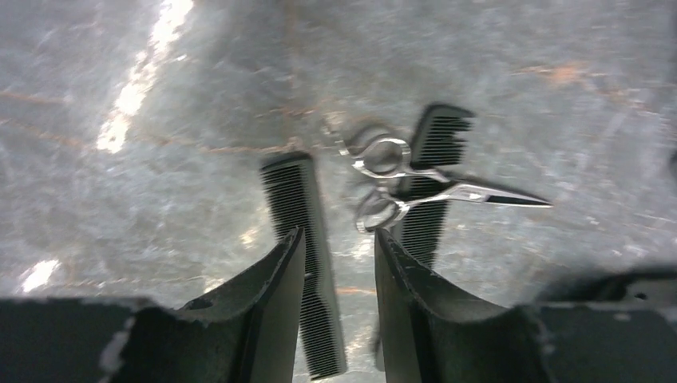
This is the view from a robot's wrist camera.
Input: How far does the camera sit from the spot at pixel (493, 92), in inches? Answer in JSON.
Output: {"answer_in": 7.1}
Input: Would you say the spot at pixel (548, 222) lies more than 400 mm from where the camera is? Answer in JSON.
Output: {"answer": false}
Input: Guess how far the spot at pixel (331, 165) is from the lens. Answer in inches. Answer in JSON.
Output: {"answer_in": 6.9}
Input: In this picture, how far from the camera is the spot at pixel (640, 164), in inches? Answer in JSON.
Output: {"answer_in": 9.5}
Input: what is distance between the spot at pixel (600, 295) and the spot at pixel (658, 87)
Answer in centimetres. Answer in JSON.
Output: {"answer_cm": 19.4}
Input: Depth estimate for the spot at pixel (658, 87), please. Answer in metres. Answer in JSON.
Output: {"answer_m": 0.210}
